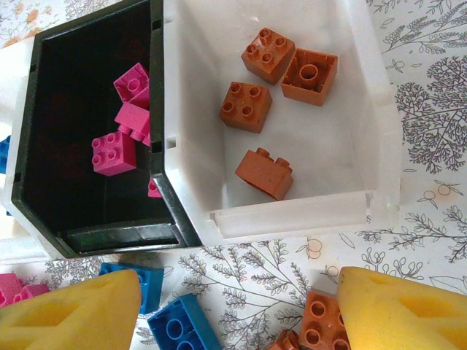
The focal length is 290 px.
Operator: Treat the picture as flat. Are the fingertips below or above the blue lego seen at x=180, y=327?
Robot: above
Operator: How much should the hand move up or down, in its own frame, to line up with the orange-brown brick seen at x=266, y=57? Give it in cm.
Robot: 6.1 cm up
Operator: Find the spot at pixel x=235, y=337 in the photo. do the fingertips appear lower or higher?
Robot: higher
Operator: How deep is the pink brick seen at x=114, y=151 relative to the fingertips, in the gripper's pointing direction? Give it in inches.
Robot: roughly 6.3 in
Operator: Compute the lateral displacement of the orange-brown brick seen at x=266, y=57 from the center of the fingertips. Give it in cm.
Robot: 2.4 cm to the right
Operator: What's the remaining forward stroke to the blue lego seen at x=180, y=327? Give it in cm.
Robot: roughly 6.7 cm
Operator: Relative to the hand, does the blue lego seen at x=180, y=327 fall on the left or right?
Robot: left
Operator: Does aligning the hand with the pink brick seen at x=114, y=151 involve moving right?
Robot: no
